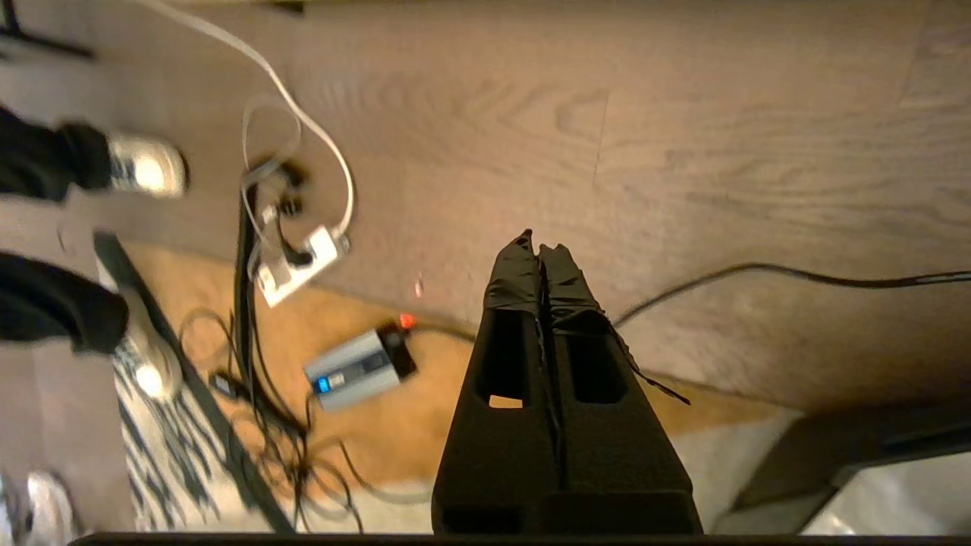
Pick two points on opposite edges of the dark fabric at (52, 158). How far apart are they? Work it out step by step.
Actual size: about 14.8 cm
Endpoints: (46, 200), (57, 128)
Size in the image = sqrt((57 - 46)^2 + (200 - 128)^2) = 73 px
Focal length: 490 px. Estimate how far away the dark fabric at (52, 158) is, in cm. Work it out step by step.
Distance from the camera = focal length * actual size / size in the image = 490 * 14.8 / 73 = 99.3 cm
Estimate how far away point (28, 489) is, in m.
1.92
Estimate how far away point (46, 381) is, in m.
1.68
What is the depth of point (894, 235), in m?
0.55
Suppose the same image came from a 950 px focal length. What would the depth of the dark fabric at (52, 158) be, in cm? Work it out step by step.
Distance from the camera = focal length * actual size / size in the image = 950 * 14.8 / 73 = 192.6 cm
